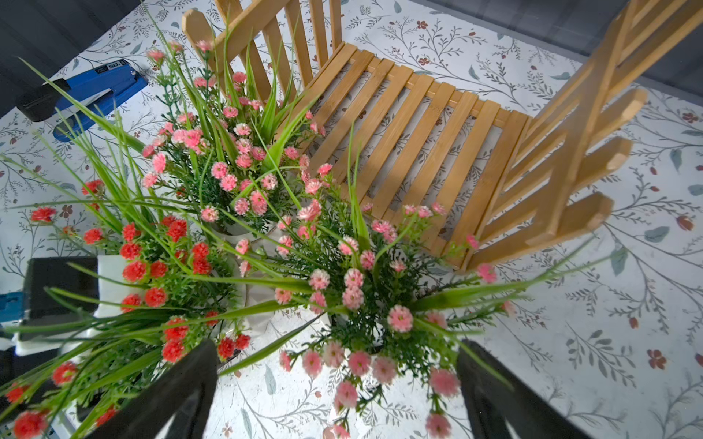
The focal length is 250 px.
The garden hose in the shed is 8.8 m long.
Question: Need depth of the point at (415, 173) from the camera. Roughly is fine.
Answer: 0.32 metres.

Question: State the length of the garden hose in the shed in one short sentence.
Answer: The garden hose is 8.8 m long.

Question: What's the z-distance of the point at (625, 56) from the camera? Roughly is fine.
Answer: 0.18 metres.

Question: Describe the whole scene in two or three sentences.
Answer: Bunches of pink and red artificial-looking flowers with long green leaves stand on a white surface printed with leaves and small blossoms. Behind them is a slatted wooden object, with a blue and black tool at the upper left. Two dark, blurred gripper fingers show at the bottom edge.

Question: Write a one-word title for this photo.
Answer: Flowers

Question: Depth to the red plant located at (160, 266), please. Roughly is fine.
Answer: 0.15 metres.

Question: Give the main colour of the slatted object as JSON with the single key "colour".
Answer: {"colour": "light brown"}

